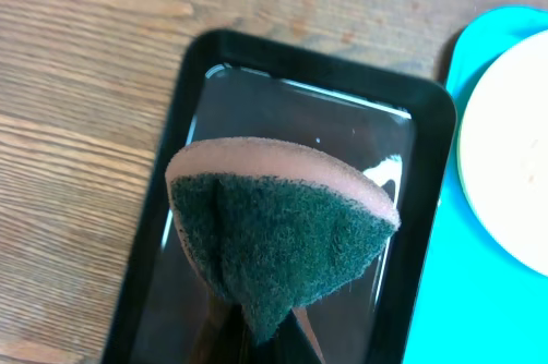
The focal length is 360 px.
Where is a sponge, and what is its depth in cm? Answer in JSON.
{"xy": [286, 221], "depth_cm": 7.8}
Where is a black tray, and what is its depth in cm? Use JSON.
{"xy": [282, 81], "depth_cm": 27.5}
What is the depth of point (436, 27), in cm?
28.2
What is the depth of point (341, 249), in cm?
8.1
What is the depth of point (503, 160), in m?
0.27
